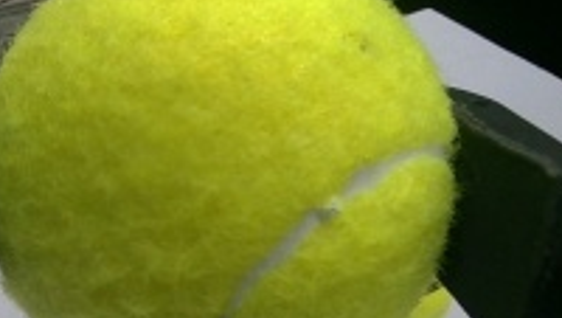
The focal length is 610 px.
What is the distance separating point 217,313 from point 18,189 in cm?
2.4

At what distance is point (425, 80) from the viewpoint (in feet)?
0.225

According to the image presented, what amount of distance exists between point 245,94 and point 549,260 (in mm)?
48

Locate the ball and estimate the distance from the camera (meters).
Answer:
(214, 164), 0.054 meters

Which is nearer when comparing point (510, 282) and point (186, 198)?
point (186, 198)

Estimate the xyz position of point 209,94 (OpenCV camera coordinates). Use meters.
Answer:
(-0.007, -0.006, 0.054)

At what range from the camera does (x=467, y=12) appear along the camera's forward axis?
1463 millimetres

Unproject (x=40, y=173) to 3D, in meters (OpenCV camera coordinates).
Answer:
(-0.024, 0.001, 0.057)

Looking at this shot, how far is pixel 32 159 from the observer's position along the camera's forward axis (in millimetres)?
57

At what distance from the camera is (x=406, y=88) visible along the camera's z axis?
65 millimetres

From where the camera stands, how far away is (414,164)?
65 millimetres

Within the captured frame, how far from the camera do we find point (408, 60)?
2.63 inches

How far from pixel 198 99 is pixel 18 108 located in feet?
0.066

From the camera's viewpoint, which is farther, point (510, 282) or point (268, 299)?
point (510, 282)

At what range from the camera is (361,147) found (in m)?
0.059

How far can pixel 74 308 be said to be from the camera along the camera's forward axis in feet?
0.195
